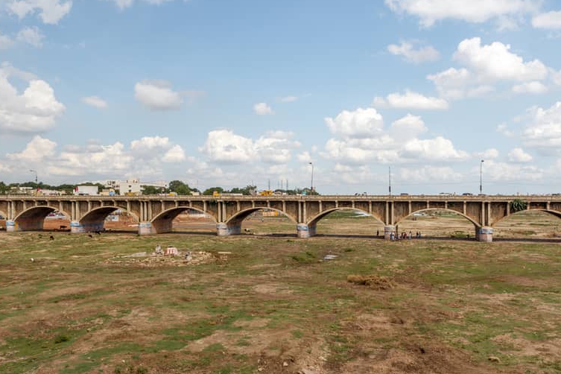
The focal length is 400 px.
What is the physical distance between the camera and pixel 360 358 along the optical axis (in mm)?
22371

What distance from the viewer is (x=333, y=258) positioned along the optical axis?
61.5 metres

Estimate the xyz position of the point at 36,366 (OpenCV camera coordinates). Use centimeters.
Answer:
(-1252, 920, 2070)

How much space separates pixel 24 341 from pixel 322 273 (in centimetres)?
3265

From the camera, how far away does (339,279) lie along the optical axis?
46.2m

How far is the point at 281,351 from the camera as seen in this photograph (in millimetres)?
22854

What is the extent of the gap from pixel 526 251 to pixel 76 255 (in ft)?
242

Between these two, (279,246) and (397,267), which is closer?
(397,267)

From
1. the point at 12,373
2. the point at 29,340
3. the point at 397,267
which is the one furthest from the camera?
the point at 397,267

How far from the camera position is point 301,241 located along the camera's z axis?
7987 centimetres

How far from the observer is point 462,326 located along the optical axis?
91.3 ft

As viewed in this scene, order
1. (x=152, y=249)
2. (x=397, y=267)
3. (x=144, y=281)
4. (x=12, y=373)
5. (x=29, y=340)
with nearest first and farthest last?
(x=12, y=373) → (x=29, y=340) → (x=144, y=281) → (x=397, y=267) → (x=152, y=249)

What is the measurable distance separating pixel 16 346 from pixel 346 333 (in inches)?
803

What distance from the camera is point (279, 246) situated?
74.0 metres

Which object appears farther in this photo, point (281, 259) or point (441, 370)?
point (281, 259)

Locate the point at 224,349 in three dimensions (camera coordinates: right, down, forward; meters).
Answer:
(-3.28, 9.52, 23.49)

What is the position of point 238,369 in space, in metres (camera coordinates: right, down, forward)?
(-2.14, 9.39, 20.61)

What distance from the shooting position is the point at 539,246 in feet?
230

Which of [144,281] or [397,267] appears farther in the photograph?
[397,267]

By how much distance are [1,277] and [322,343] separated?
40478 millimetres

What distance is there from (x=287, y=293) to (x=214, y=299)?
7335 mm

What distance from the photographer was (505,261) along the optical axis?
2217 inches

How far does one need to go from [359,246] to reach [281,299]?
38.5 meters
